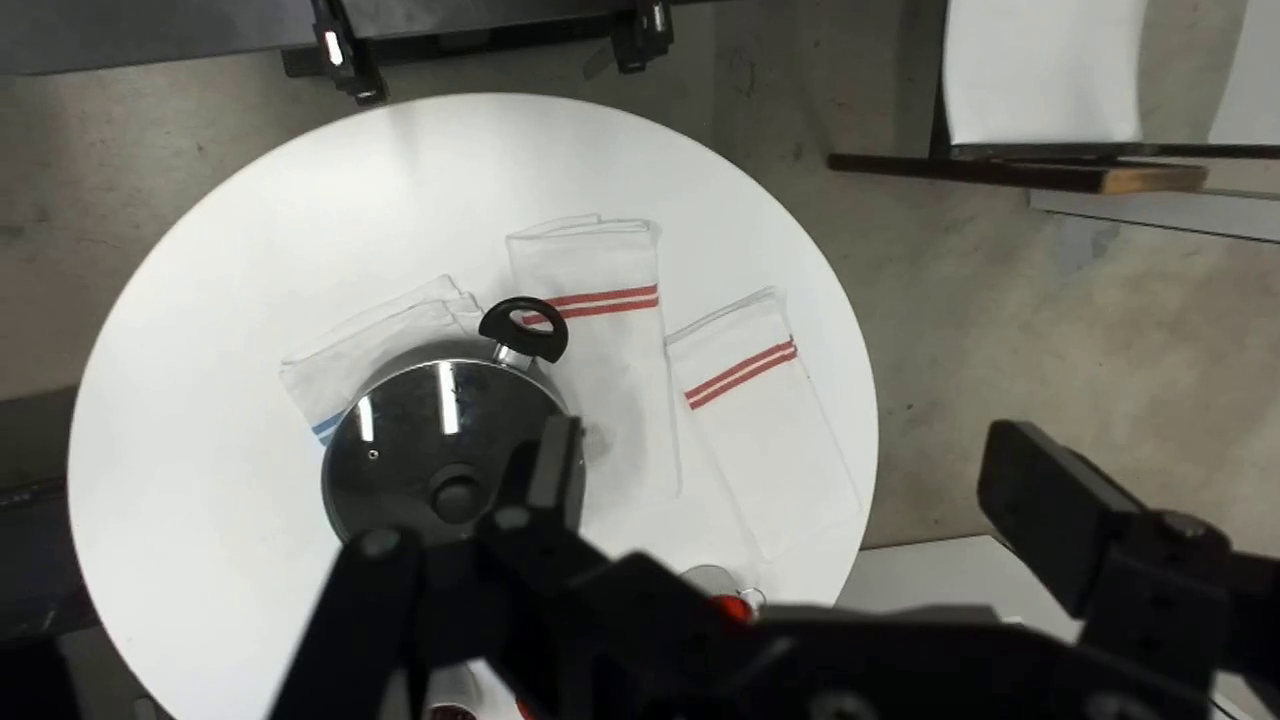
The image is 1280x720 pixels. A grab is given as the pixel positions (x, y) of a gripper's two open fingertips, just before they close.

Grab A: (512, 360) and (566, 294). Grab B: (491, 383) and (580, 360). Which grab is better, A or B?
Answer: A

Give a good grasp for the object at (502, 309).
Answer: [[511, 354], [544, 285]]

